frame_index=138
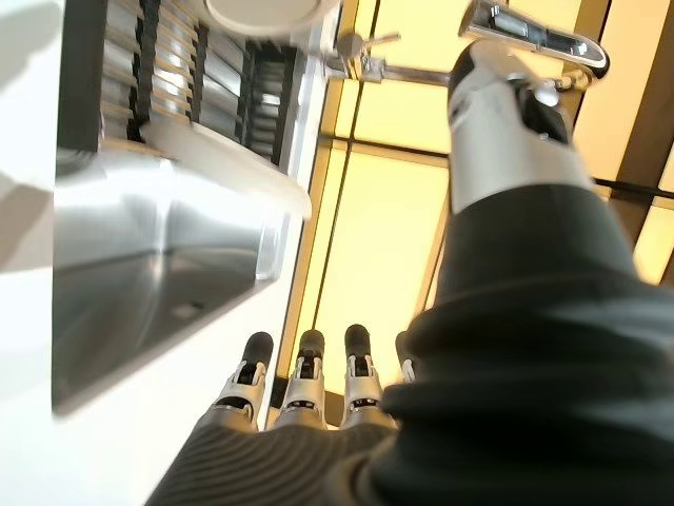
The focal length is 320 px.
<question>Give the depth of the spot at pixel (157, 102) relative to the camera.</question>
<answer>The depth of the spot at pixel (157, 102) is 31.9 centimeters.</answer>
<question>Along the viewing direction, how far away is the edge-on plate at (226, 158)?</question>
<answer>The estimated depth of the edge-on plate at (226, 158) from the camera is 29.3 centimeters.</answer>
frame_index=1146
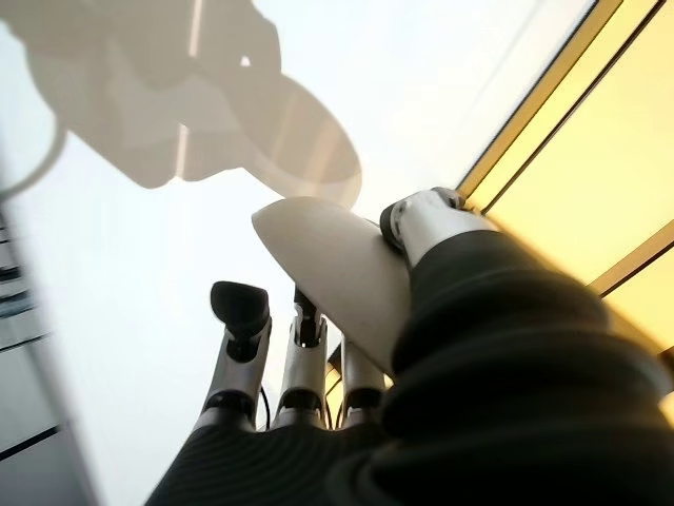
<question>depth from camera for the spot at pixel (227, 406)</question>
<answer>The spot at pixel (227, 406) is at a depth of 9.0 centimeters.</answer>
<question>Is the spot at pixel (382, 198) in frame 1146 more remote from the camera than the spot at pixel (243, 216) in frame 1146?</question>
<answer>yes</answer>
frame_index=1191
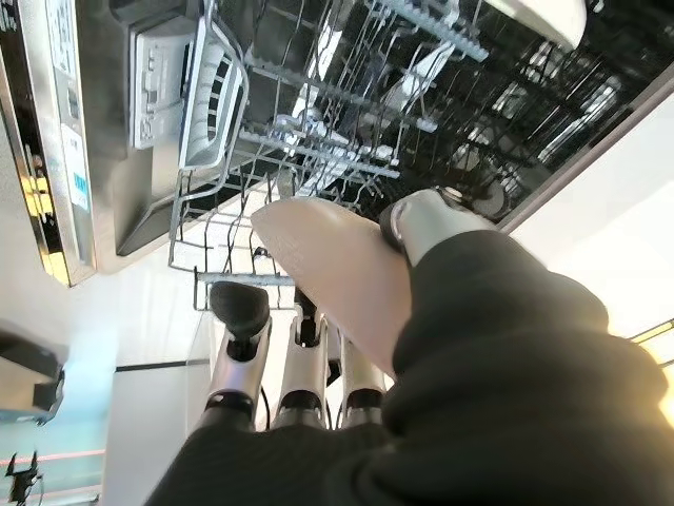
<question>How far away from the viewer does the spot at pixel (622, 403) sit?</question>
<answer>The depth of the spot at pixel (622, 403) is 4.3 centimeters.</answer>
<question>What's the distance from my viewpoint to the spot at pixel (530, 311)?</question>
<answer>The estimated depth of the spot at pixel (530, 311) from the camera is 5.4 centimeters.</answer>
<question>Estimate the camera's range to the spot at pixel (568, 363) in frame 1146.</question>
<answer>Along the camera's viewing axis, the spot at pixel (568, 363) in frame 1146 is 4.6 centimeters out.</answer>
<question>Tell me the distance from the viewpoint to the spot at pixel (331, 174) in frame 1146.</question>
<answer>The distance between the lens and the spot at pixel (331, 174) in frame 1146 is 25.0 centimeters.</answer>
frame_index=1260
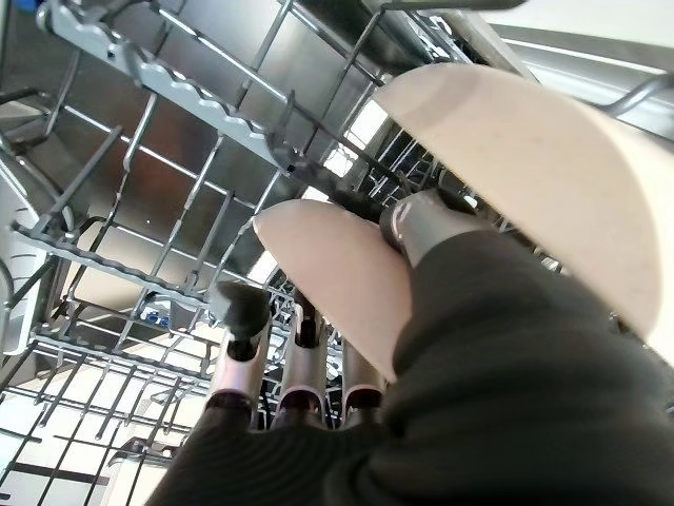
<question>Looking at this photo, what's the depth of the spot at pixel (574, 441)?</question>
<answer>The camera is separated from the spot at pixel (574, 441) by 4.1 centimeters.</answer>
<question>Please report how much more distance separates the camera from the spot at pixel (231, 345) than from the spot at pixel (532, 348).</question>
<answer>Along the depth axis, the spot at pixel (231, 345) lies beyond the spot at pixel (532, 348) by 5.4 centimeters.</answer>
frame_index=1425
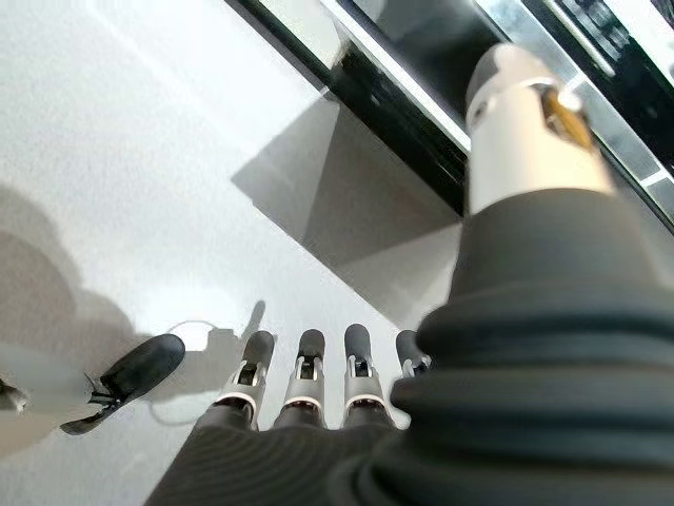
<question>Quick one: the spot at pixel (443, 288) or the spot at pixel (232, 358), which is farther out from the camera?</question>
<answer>Measured from the camera, the farther of the spot at pixel (232, 358) and the spot at pixel (443, 288) is the spot at pixel (443, 288).</answer>
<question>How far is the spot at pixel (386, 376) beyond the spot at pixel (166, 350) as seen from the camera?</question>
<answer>Compared with the spot at pixel (166, 350), the spot at pixel (386, 376) is farther from the lens by 13.3 centimeters.</answer>
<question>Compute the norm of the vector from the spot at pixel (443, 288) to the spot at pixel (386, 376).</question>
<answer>A string stretched from the spot at pixel (443, 288) to the spot at pixel (386, 376) would measure 25.2 centimeters.</answer>
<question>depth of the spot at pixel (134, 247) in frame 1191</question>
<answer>The camera's distance to the spot at pixel (134, 247) in frame 1191 comes out to 38.0 centimeters.</answer>
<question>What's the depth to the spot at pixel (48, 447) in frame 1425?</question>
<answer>The z-distance from the camera to the spot at pixel (48, 447) in frame 1425 is 47.7 centimeters.</answer>
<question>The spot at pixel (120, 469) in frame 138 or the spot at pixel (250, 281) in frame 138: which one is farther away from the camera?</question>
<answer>Looking at the spot at pixel (120, 469) in frame 138 and the spot at pixel (250, 281) in frame 138, the one further back is the spot at pixel (250, 281) in frame 138.</answer>
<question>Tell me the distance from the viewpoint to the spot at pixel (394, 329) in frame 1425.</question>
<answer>The camera sees the spot at pixel (394, 329) in frame 1425 at a depth of 69.5 centimeters.</answer>
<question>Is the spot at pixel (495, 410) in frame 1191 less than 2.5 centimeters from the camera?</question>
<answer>no</answer>
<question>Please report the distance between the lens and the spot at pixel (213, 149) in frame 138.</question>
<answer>From the lens, the spot at pixel (213, 149) in frame 138 is about 29.0 centimeters away.</answer>
